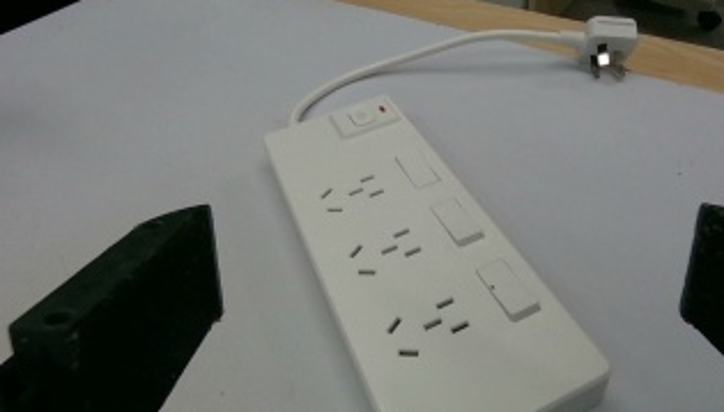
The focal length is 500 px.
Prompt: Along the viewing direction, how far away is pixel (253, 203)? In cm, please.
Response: Pixel (253, 203) is at a depth of 30.6 cm.

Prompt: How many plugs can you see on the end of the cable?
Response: One

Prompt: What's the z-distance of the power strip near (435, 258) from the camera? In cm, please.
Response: The range from the camera to the power strip near (435, 258) is 22.5 cm.

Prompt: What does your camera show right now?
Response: A white power strip with its cable and plug lies on a pale surface, with dark gripper fingers at the left and right edges.

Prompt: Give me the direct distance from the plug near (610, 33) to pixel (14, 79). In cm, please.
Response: Measured point to point, the plug near (610, 33) and pixel (14, 79) are 49.8 cm apart.

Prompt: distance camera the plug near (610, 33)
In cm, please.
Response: By my estimate, the plug near (610, 33) is 32.7 cm from the camera.

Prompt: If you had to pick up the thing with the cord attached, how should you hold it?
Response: Grip the sides of its body, not the cord.

